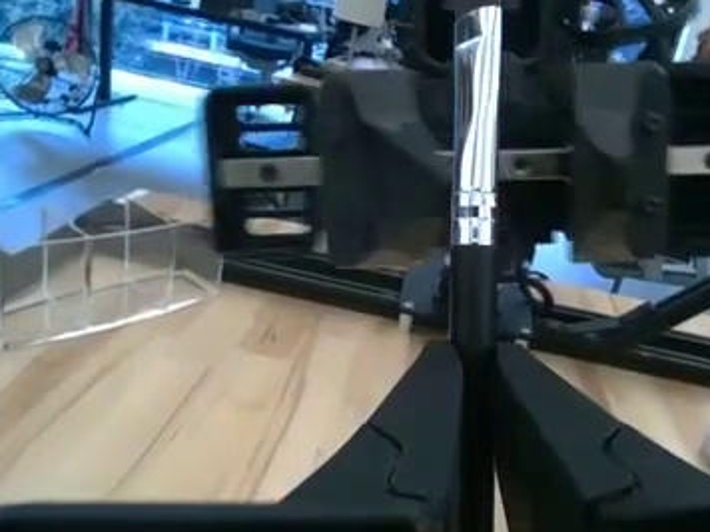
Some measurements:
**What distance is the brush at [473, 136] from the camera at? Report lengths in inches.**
3.8

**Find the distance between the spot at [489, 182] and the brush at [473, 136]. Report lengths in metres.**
0.007

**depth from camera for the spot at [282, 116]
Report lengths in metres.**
0.216

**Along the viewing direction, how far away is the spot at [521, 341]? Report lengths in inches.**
22.5

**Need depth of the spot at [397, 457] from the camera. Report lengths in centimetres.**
6.7

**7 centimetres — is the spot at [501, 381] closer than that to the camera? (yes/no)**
No

